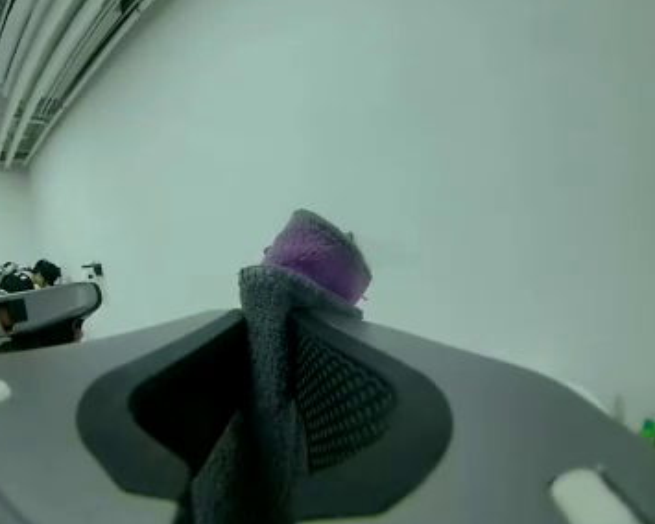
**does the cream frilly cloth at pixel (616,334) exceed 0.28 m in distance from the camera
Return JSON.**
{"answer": null}

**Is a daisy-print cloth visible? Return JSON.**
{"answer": false}

